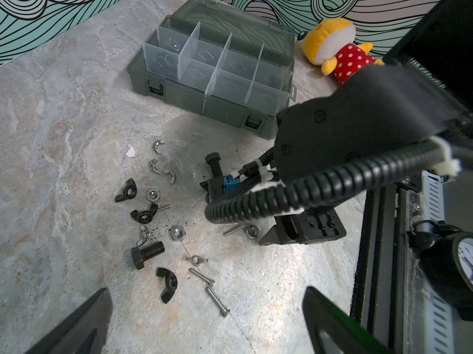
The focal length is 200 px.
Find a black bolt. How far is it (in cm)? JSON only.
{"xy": [153, 250], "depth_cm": 26.2}
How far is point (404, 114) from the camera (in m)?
0.09
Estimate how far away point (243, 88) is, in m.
0.38
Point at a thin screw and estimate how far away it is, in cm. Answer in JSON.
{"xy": [224, 310], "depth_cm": 25.0}
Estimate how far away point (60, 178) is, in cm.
30.1
